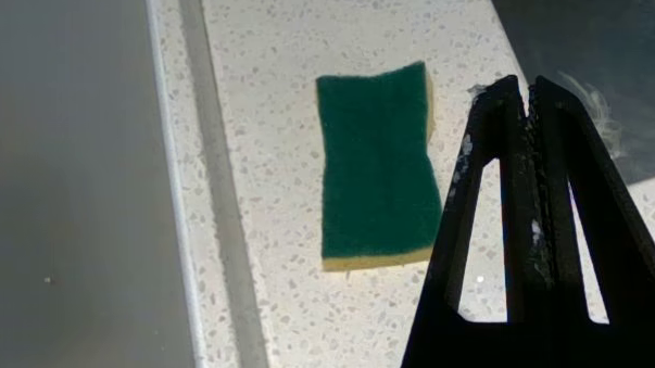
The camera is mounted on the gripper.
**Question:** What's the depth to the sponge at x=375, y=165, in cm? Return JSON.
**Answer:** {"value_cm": 34.1}

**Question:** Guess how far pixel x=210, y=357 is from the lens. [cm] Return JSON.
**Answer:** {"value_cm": 27.9}

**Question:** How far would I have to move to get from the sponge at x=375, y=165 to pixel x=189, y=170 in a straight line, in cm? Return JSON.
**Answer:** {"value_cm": 8.4}

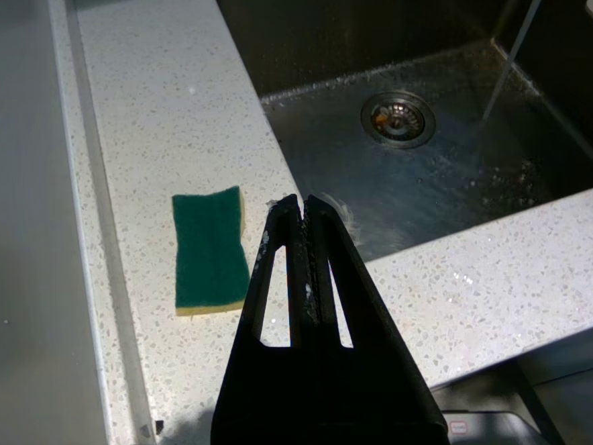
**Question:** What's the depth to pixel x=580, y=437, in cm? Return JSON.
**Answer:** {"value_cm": 95.4}

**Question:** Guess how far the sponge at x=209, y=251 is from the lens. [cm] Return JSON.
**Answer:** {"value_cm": 33.3}

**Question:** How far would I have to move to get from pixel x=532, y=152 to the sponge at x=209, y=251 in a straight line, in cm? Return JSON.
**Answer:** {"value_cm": 58.9}

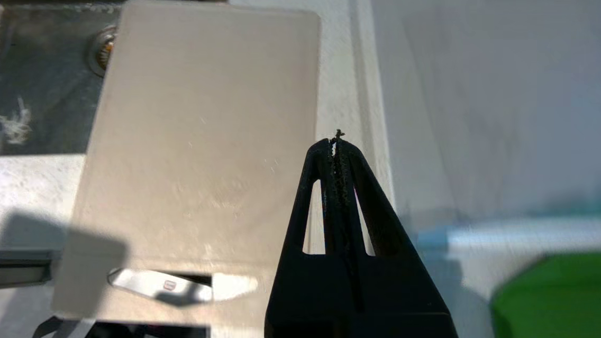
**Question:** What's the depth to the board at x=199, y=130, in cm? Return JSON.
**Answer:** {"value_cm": 38.5}

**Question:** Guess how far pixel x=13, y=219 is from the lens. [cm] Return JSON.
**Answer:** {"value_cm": 36.4}

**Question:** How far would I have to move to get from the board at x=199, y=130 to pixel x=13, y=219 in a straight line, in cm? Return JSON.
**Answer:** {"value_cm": 21.8}

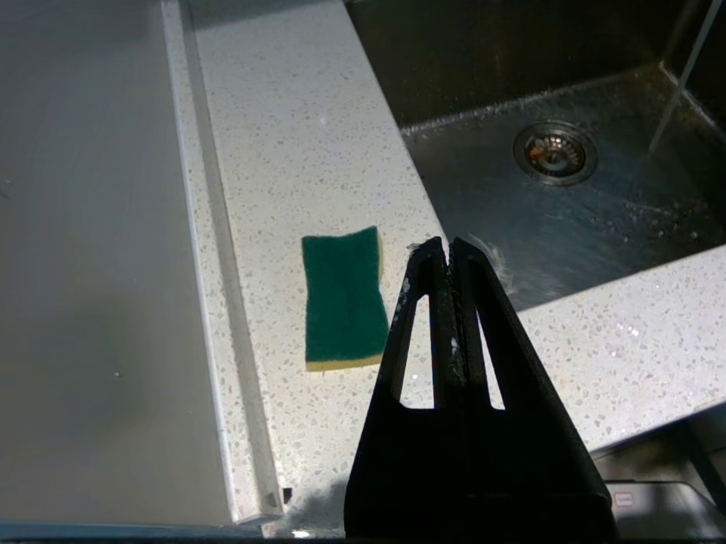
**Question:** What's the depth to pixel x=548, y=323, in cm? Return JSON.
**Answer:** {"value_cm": 32.8}

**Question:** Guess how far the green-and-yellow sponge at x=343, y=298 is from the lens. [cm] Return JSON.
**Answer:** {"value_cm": 34.2}

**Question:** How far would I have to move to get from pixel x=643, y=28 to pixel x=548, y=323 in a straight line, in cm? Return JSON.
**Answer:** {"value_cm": 58.8}

